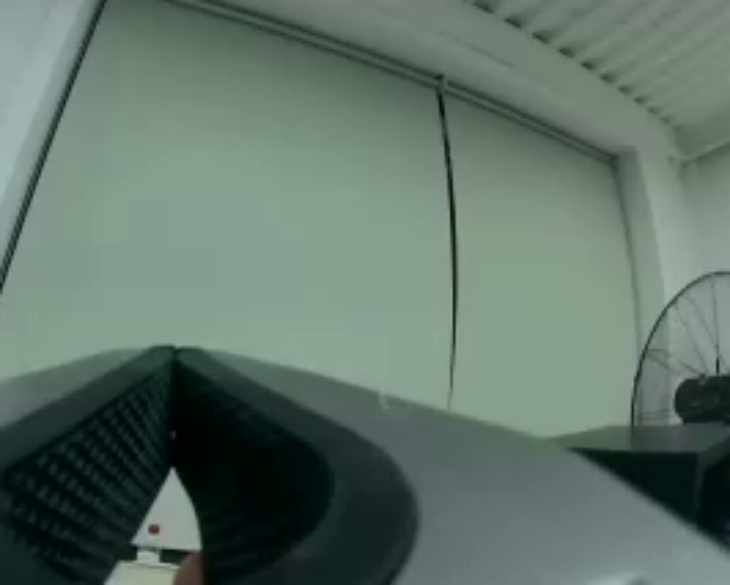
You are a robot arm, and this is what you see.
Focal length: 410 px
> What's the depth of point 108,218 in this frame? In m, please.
1.14
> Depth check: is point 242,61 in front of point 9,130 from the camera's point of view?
no
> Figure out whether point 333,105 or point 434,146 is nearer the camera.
point 333,105
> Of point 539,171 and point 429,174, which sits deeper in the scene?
point 539,171
